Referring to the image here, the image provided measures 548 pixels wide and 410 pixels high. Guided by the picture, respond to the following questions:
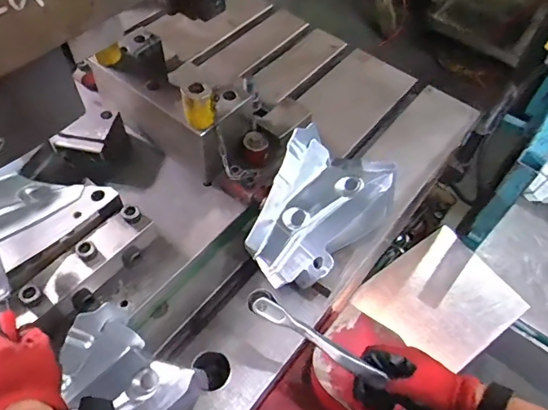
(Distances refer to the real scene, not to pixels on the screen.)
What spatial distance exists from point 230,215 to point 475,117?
55.4 cm

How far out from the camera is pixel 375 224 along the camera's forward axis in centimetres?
67.6

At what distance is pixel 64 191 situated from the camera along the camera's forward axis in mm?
617

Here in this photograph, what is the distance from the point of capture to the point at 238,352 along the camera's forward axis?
59.8 centimetres

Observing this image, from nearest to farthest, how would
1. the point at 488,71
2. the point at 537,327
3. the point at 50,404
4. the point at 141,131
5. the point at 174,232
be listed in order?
the point at 50,404 < the point at 174,232 < the point at 141,131 < the point at 537,327 < the point at 488,71

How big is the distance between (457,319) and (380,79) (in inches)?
19.14

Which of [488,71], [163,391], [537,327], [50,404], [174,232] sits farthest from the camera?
[488,71]

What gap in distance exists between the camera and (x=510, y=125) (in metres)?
1.417

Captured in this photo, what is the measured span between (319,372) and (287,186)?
0.813 feet

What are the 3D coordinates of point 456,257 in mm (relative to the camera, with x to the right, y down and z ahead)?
(376, 108, 943)

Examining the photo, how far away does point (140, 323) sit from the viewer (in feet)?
1.938

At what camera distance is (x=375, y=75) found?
3.066ft

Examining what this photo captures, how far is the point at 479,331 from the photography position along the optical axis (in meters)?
0.822

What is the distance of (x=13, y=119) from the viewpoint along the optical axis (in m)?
0.413

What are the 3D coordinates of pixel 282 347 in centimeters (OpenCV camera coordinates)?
(1.1, 19.0, 60.6)

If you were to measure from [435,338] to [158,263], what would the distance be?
0.540 metres

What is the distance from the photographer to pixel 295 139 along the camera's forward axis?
633 mm

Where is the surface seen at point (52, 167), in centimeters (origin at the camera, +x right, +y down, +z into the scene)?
(-33.5, -5.6, 69.3)

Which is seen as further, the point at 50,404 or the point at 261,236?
the point at 261,236

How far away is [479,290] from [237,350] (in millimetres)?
511

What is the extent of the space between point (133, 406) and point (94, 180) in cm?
33.5

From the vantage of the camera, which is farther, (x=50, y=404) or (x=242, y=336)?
(x=242, y=336)

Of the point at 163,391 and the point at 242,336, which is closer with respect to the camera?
the point at 163,391
